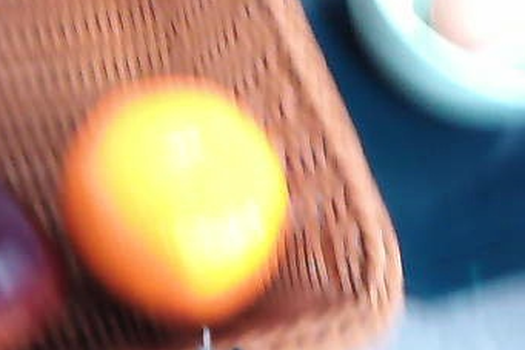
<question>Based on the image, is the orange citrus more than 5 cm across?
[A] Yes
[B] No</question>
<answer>A</answer>
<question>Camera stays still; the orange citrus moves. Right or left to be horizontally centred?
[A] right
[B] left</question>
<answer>A</answer>
